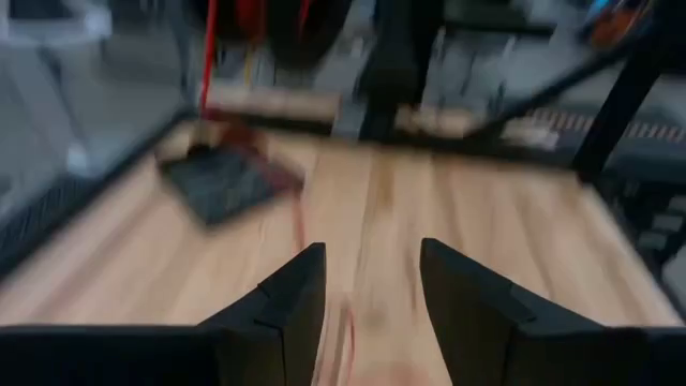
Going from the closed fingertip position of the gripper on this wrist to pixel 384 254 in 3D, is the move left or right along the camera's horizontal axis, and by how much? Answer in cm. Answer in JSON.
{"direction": "right", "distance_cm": 3.7}

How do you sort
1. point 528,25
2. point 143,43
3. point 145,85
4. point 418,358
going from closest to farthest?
1. point 418,358
2. point 528,25
3. point 145,85
4. point 143,43

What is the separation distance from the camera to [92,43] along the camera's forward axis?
329.2cm

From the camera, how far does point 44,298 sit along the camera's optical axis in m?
0.35

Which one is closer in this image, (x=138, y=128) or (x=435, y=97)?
(x=138, y=128)

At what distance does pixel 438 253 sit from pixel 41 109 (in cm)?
302.4

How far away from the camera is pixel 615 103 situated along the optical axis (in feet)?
1.69

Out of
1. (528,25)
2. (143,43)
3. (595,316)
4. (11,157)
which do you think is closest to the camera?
(595,316)

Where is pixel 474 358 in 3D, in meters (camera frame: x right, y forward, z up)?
(0.027, 0.074, -0.035)

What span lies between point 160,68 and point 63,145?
1.23 m

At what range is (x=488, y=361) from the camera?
6.8 cm

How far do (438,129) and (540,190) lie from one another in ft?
0.73

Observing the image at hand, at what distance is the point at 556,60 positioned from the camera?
3532 mm

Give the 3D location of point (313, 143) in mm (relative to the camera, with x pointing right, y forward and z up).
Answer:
(-59, 634, 97)

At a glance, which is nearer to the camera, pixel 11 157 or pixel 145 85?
pixel 11 157

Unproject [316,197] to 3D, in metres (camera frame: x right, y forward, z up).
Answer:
(-0.043, 0.510, -0.002)

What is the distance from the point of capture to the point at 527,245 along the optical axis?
18.07 inches

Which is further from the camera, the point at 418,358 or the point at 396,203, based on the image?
the point at 396,203

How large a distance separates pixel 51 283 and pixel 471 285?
1.505 ft

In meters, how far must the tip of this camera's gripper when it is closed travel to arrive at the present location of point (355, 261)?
0.32

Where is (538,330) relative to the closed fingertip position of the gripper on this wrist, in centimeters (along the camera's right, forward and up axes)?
(2.1, -5.4, -0.3)

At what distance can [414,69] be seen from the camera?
0.53 m

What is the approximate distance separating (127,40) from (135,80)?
3.707 ft

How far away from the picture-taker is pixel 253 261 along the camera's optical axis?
1.351ft

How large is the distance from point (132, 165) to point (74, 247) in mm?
164

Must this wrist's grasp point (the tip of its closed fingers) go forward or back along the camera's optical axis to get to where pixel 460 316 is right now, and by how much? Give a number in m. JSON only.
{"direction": "back", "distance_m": 0.031}

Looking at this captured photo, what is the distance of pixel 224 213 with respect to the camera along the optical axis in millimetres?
445
